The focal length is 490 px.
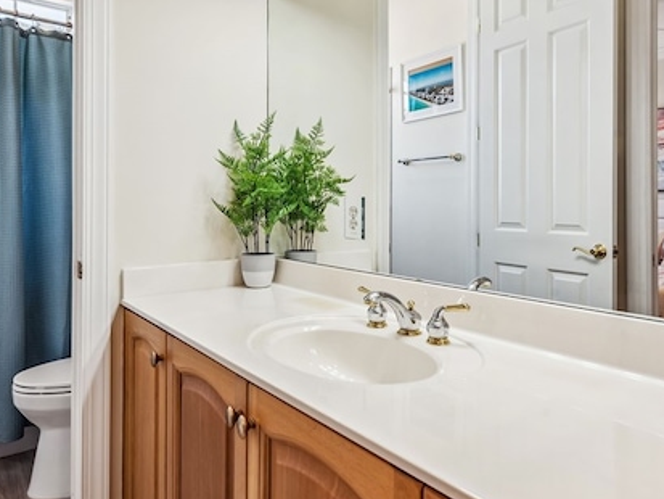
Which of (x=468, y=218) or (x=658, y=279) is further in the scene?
(x=468, y=218)

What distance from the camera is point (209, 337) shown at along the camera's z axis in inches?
41.6

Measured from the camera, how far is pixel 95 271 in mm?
1443

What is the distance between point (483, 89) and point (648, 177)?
1.38ft

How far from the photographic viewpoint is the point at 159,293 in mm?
1560

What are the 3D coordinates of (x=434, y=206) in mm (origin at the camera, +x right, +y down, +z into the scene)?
(277, -118, 1297)

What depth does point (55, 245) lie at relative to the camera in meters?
2.26

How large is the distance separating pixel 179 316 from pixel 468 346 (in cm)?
72

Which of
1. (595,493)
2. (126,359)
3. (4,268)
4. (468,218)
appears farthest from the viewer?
(4,268)

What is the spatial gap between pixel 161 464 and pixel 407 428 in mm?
893

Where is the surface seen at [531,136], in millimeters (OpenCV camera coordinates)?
(435, -249, 1036)

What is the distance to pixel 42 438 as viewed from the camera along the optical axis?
1943 millimetres

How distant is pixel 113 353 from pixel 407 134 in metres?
1.10

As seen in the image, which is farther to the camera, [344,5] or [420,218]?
[344,5]

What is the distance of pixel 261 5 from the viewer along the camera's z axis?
176cm

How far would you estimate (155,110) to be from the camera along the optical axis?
1525 millimetres

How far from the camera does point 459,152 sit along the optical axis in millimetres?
1206

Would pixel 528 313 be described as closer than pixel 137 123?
Yes

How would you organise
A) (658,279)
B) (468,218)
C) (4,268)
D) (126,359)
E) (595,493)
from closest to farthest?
(595,493) → (658,279) → (468,218) → (126,359) → (4,268)

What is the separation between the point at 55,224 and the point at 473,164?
6.39ft

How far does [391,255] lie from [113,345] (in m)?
0.88

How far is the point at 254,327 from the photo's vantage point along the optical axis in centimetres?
116

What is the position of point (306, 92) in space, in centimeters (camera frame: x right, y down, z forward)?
(-9, -57, 171)
